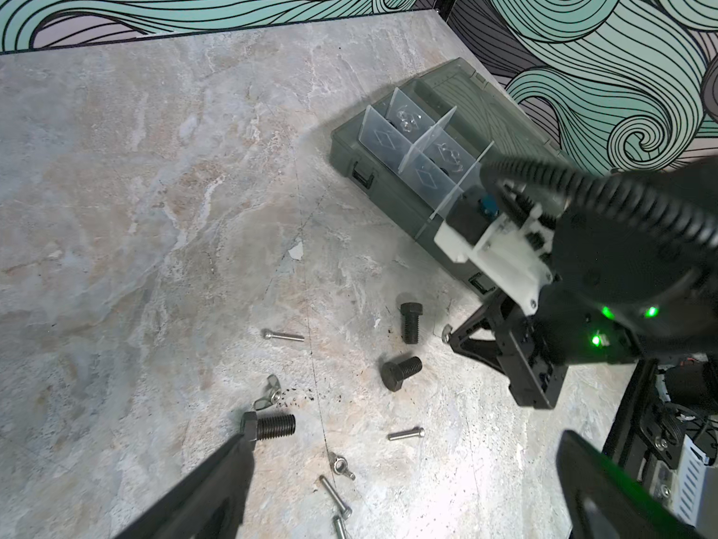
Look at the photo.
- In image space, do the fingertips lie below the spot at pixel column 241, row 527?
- No
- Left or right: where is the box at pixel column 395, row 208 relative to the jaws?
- Left
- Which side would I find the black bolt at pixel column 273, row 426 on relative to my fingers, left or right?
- Left
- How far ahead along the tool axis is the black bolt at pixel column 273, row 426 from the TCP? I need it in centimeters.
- Roughly 11.2 centimeters
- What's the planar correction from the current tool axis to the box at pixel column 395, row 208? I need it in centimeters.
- Left by 1.4 centimeters / down by 3.7 centimeters
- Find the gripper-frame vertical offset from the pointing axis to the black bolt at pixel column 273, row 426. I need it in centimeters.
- Down by 14.1 centimeters
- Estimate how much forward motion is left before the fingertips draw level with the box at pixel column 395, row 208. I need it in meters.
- Roughly 0.321 meters
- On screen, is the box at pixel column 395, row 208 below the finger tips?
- No
